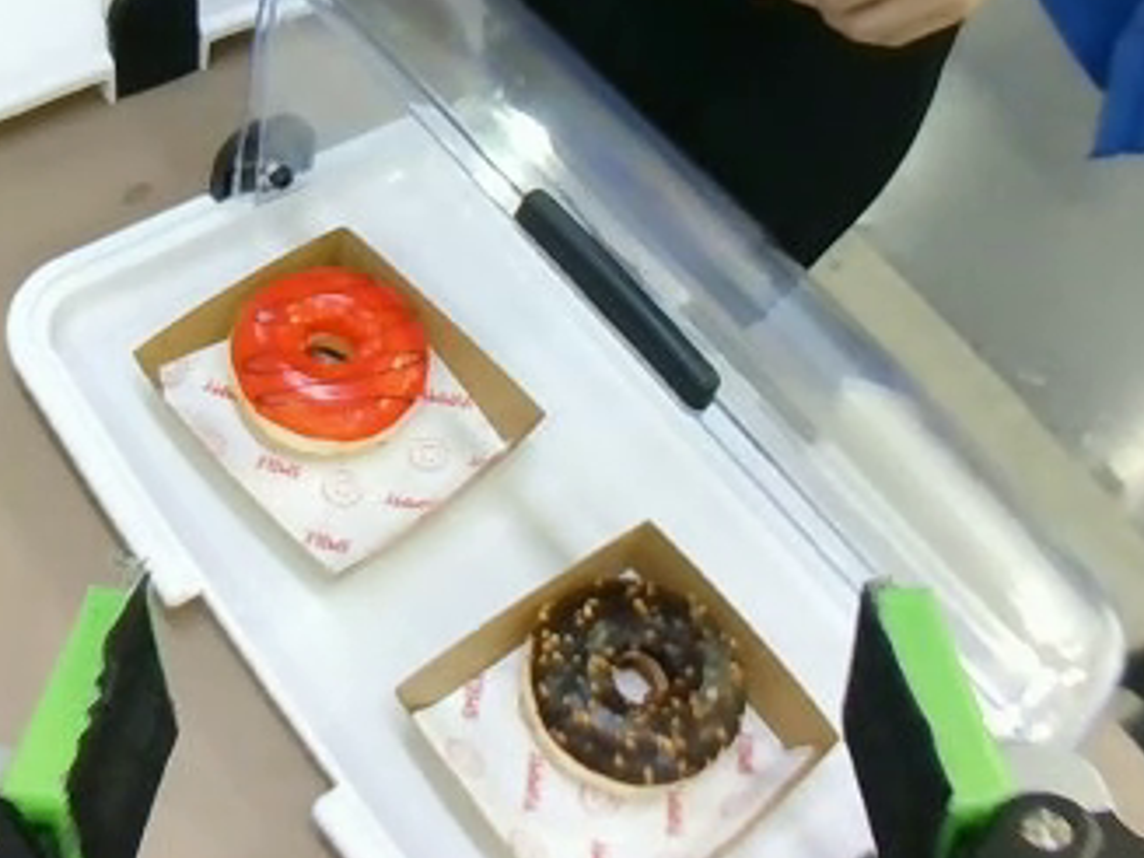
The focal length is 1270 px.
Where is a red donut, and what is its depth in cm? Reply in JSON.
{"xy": [327, 344], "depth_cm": 57.1}
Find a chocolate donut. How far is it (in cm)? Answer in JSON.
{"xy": [613, 632], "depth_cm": 50.8}
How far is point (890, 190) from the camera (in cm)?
215.6
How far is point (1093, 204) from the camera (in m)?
2.258
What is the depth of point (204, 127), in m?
0.687
